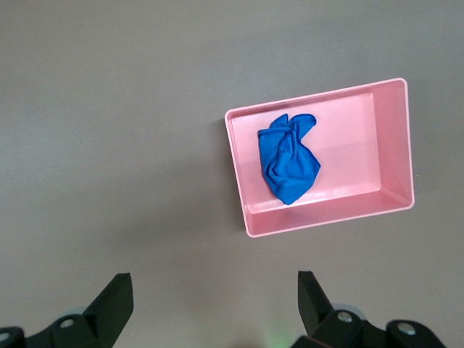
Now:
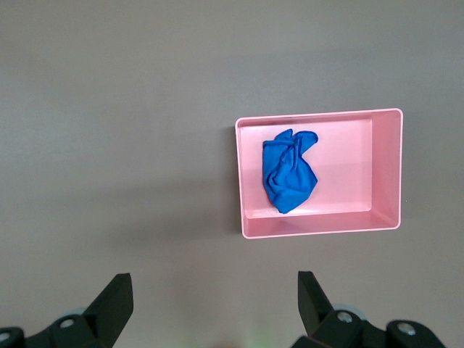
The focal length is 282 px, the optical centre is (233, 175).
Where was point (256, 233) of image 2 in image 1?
[261, 229]
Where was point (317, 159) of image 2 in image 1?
[318, 143]
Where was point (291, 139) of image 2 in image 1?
[288, 125]
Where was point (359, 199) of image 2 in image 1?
[367, 180]
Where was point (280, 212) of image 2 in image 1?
[284, 203]
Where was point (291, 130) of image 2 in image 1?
[286, 115]
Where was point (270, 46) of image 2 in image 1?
[252, 25]
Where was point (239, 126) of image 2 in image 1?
[230, 118]
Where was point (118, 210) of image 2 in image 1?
[115, 221]
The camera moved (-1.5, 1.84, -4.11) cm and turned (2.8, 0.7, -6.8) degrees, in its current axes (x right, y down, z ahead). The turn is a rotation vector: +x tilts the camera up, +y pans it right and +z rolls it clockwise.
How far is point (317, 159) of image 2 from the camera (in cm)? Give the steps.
Match in image 1: (318, 143)
Lens distortion: small
Corrected for the turn = (318, 143) rotated by (-2.8, -0.7, 6.8) degrees = (316, 167)
Shift in y = 167 − 159 = 8 px, too small to triangulate
Depth by eye ≈ 64.0 cm
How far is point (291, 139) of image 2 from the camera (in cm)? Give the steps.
Match in image 1: (288, 125)
Lens distortion: small
Corrected for the turn = (288, 125) rotated by (-2.8, -0.7, 6.8) degrees = (289, 146)
Shift in y = 146 − 139 = 7 px, too small to triangulate
Depth by eye ≈ 62.3 cm
